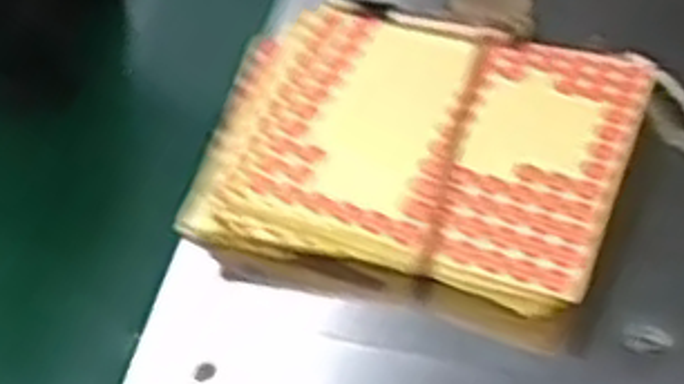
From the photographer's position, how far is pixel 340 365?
0.565 meters

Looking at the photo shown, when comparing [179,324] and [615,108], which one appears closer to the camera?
[179,324]

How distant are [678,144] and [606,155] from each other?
0.280 feet

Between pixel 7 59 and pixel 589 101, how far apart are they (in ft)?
0.977

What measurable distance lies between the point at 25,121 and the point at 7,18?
0.064 meters

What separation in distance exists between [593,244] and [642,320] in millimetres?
41

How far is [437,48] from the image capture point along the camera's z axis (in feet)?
2.285

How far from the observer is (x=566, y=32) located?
2.528 m

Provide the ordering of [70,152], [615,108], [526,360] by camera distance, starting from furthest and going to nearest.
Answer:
[70,152], [615,108], [526,360]

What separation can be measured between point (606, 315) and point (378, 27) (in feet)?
0.667

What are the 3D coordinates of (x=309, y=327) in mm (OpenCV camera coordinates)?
(-15, 61, 589)

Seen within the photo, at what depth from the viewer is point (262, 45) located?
712mm

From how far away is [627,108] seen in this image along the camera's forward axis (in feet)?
2.170

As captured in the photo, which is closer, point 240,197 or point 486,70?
point 240,197

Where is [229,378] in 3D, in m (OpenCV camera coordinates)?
(-0.049, 0.080, 0.558)

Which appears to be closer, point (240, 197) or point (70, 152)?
point (240, 197)

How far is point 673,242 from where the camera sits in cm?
63.5

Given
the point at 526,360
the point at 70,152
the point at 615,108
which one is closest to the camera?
the point at 526,360

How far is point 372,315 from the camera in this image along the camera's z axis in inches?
23.55

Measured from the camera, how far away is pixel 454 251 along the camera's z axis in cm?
59.0

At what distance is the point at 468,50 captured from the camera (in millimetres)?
693

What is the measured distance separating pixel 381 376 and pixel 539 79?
197 mm

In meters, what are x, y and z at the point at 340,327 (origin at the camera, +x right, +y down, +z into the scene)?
(-0.001, 0.061, 0.590)
